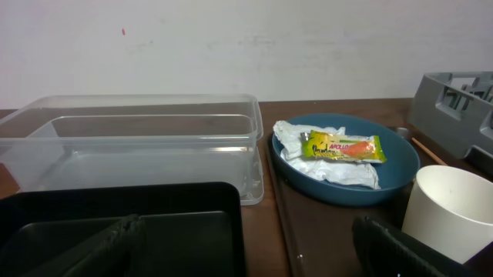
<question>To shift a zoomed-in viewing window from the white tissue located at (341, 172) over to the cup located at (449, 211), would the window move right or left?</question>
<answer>right</answer>
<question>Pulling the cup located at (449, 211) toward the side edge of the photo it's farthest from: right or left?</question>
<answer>left</answer>
